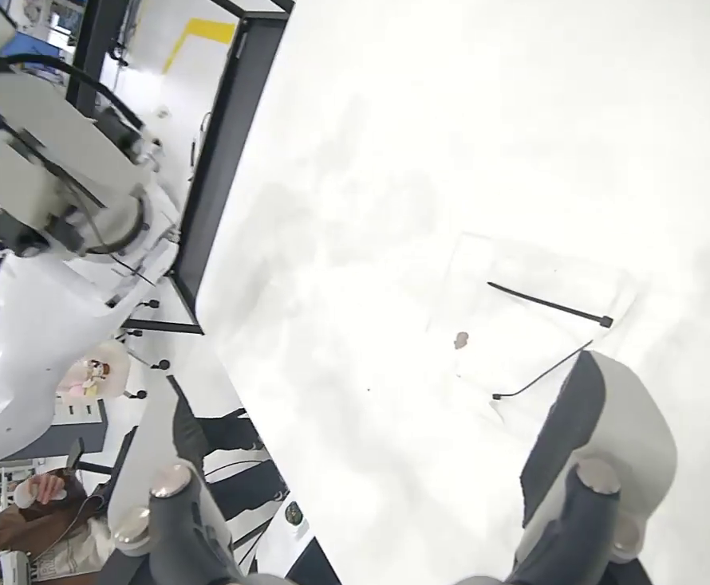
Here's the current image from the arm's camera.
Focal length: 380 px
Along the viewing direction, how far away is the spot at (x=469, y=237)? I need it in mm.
Approximately 262 mm.

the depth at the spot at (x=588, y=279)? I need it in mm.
Close to 200 mm.

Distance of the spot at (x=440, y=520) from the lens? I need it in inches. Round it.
I'd say 10 in.

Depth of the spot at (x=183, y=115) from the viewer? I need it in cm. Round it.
I'd say 239 cm.

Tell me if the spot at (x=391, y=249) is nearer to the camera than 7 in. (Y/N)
N.

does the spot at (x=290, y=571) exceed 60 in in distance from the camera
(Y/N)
N.

